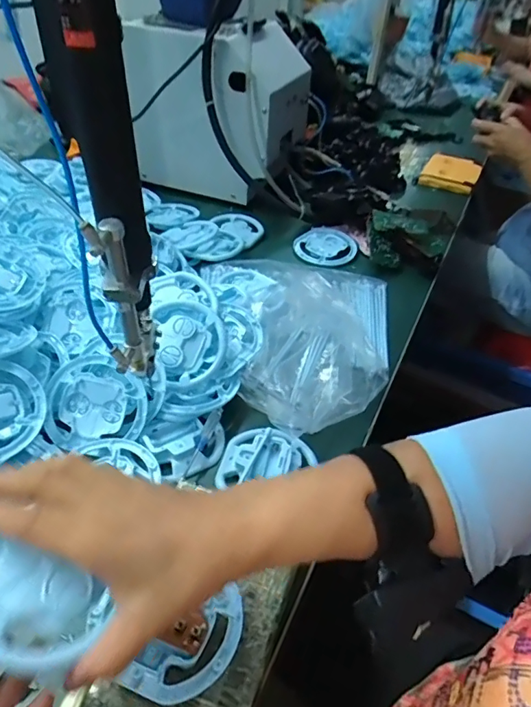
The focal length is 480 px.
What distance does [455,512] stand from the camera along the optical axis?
11.40 inches

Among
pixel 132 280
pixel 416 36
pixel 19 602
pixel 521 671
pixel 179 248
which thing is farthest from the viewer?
pixel 416 36

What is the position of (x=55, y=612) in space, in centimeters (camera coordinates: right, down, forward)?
(-11.3, 13.9, 25.9)

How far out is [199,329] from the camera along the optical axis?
1.790 feet

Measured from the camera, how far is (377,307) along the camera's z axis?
0.727 metres

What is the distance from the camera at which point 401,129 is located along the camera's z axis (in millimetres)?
1324

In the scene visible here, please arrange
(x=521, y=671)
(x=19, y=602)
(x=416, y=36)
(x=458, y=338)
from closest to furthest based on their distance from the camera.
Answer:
(x=521, y=671)
(x=19, y=602)
(x=458, y=338)
(x=416, y=36)

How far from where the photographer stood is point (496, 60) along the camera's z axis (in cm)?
209.4

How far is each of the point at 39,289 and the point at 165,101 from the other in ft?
1.574

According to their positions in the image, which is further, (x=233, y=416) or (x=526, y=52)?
(x=526, y=52)

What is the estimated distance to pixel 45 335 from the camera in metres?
0.524

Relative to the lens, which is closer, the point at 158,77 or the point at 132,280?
the point at 132,280

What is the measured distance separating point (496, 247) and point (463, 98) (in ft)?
2.345

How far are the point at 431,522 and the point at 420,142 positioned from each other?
1260mm

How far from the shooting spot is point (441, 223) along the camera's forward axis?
3.112 ft

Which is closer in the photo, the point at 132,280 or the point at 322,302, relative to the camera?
the point at 132,280

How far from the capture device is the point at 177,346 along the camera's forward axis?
53.2cm

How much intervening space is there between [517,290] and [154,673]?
107.6cm

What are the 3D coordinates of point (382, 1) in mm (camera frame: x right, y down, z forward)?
(343, -1034, 1416)

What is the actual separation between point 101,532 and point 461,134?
1496mm

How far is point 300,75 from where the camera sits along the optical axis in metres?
0.876

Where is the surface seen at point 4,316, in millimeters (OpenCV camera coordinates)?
(-273, -38, 504)

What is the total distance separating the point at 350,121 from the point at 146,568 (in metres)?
1.193
